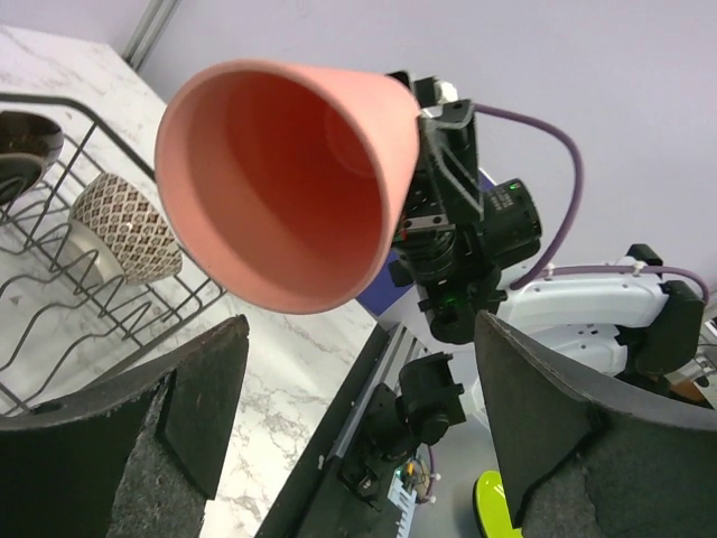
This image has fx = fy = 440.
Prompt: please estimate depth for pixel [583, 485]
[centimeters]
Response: That's 7.5 cm.

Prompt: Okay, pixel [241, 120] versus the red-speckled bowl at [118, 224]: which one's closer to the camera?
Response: Pixel [241, 120], it seems.

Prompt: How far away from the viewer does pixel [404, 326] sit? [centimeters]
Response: I'd estimate 87.5 cm.

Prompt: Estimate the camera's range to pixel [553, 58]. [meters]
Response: The depth is 0.670 m.

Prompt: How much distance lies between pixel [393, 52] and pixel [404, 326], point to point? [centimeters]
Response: They're about 49.8 cm apart.

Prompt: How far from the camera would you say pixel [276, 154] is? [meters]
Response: It's about 0.206 m away.

